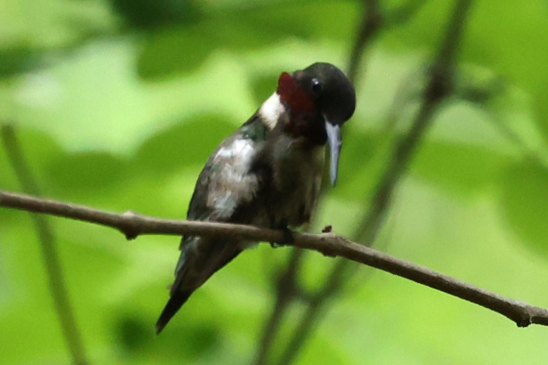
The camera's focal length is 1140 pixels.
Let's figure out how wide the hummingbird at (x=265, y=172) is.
1.0 in.
